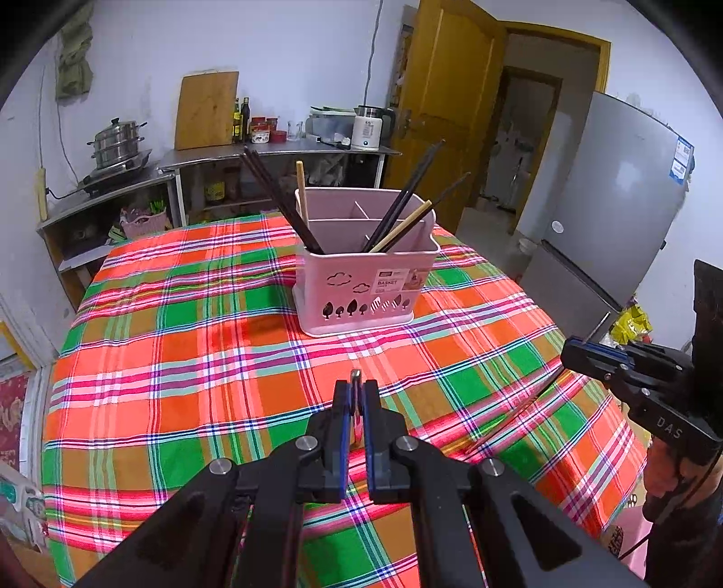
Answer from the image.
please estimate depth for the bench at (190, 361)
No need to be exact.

26 cm

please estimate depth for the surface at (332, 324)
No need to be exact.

32 cm

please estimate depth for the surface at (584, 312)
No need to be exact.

86 cm

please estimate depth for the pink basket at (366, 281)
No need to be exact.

28 cm

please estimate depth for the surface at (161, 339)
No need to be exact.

27 cm

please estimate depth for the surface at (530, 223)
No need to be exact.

249 cm

